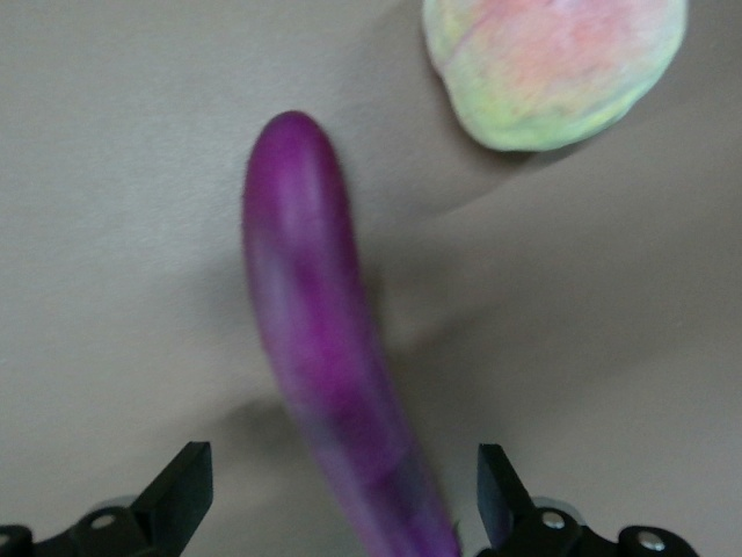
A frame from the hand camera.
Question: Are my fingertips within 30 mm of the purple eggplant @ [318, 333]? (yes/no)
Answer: no

